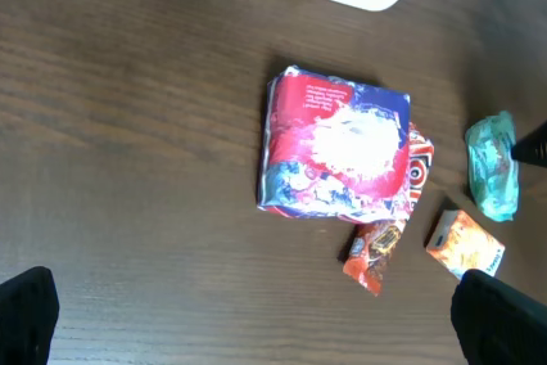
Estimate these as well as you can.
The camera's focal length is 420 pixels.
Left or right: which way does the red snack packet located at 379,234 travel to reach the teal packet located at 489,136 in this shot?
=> Right
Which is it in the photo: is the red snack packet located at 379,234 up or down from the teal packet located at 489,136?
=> Down
